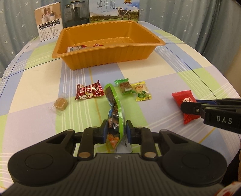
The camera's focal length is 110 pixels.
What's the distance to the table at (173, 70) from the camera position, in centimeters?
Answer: About 27.4cm from the camera.
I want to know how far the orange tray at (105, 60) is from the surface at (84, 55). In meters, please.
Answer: roughly 0.056m
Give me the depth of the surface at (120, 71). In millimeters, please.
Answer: It's roughly 261mm from the lens.
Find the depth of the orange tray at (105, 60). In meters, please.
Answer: It's about 0.264m away.
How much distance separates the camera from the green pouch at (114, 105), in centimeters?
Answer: Its depth is about 14.5cm.
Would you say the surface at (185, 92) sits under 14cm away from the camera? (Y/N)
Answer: N
